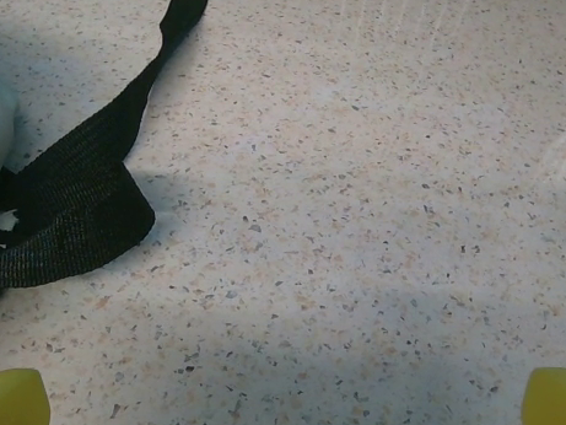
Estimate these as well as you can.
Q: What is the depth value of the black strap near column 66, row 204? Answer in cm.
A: 17.2
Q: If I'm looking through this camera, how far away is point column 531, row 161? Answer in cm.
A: 26.5
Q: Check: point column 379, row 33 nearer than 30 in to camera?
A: Yes.
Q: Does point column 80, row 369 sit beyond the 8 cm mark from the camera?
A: Yes.
